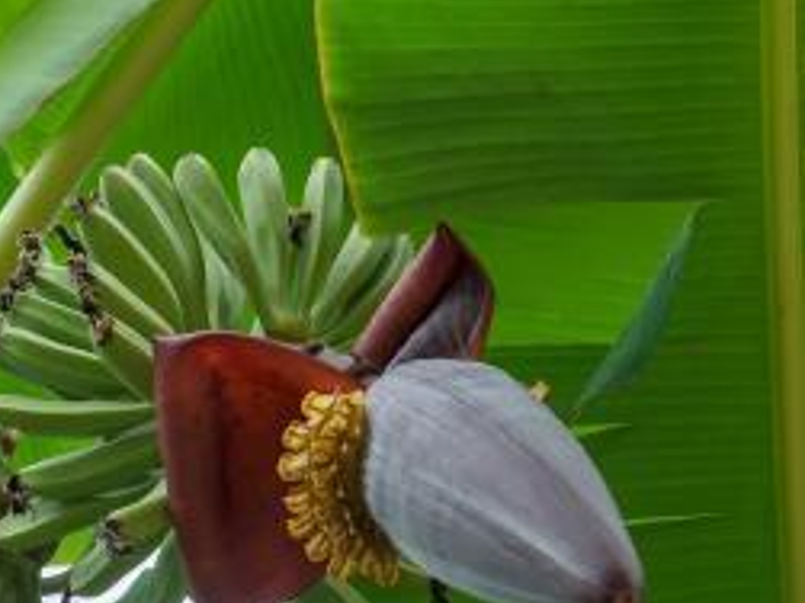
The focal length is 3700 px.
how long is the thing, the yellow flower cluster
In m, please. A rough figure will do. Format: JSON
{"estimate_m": 0.1}
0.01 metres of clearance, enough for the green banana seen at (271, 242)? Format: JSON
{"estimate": false}
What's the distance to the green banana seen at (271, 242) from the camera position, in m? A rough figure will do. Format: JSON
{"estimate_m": 2.1}
